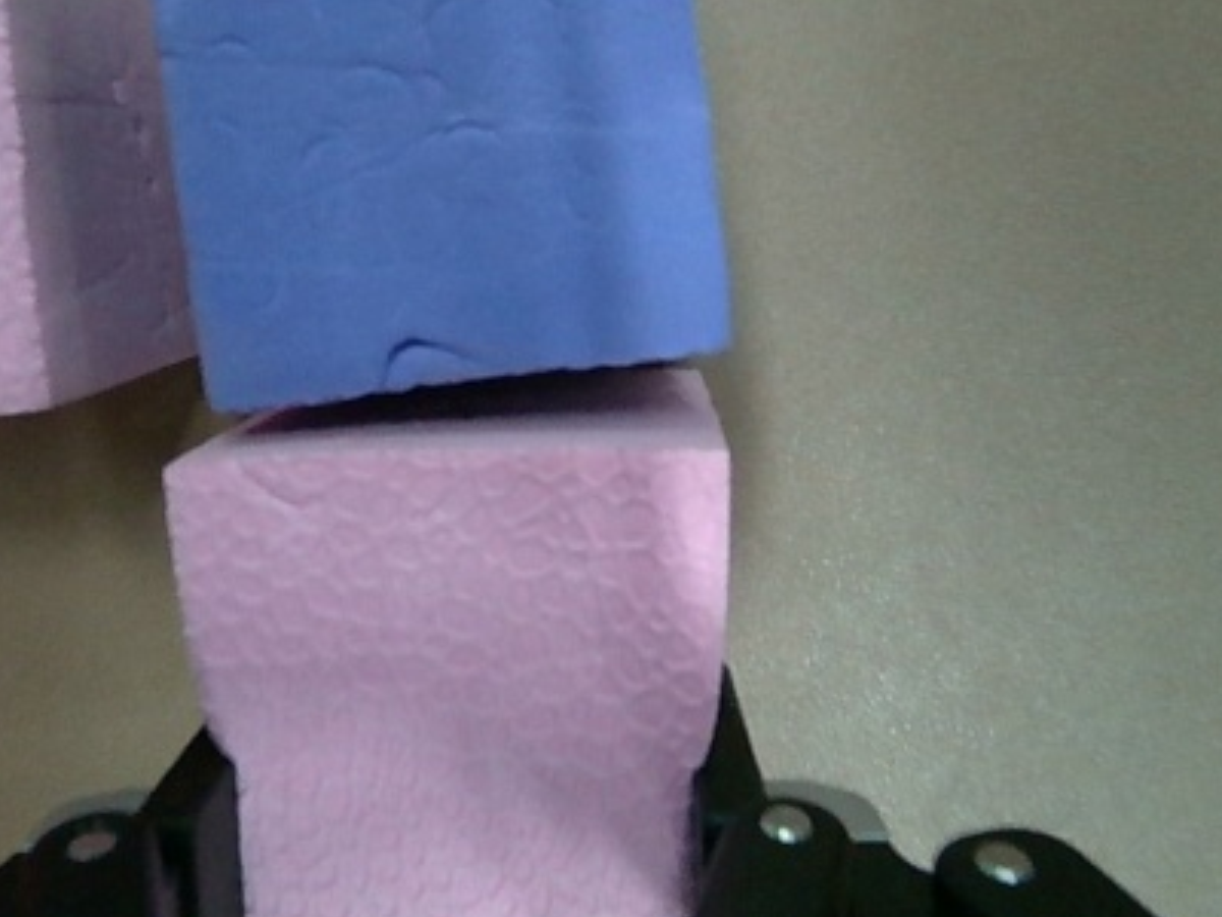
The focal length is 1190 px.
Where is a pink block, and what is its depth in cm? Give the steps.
Position in the image: (453, 591)
Opposite edges: (209, 716), (720, 669)
Apparent size = √((720 - 209)² + (716 - 669)²) = 513 px
True size ≈ 5.6 cm
Depth = focal length · true size / apparent size = 1190 · 5.6 / 513 = 13.0 cm
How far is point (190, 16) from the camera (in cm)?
12.8
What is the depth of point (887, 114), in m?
0.184
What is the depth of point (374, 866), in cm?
12.9
